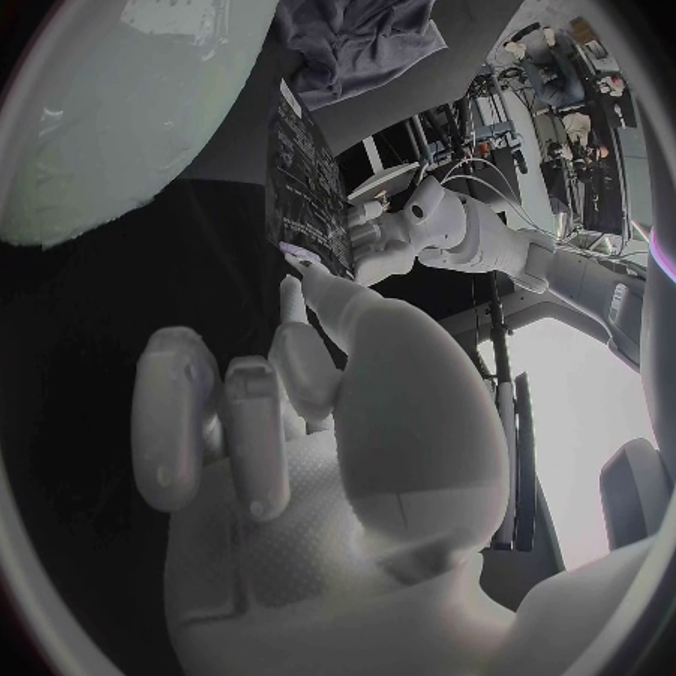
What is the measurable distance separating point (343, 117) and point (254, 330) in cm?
66.8

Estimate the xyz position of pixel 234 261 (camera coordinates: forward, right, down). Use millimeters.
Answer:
(723, -414, -245)

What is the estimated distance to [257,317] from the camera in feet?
2.63

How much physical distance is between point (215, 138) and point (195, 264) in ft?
1.42

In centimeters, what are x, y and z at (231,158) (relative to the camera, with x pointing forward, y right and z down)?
(29.1, -20.1, -27.2)

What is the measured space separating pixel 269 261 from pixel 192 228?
0.42m

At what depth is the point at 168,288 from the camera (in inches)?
17.83

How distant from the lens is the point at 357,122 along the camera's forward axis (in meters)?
0.38

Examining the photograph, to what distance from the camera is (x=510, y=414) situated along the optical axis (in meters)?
0.40

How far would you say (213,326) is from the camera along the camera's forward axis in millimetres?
594

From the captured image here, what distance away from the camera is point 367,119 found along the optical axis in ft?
1.26

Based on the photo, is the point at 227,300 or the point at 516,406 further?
the point at 227,300

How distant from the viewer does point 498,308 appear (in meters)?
0.53

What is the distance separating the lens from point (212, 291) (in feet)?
1.99

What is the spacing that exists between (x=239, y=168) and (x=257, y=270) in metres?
0.54

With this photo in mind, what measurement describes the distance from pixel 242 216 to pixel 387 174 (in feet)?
3.47

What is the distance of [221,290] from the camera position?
64.6 cm

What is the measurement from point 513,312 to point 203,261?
10.810 ft

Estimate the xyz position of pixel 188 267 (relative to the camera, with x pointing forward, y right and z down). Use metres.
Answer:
(0.522, -0.477, -0.180)
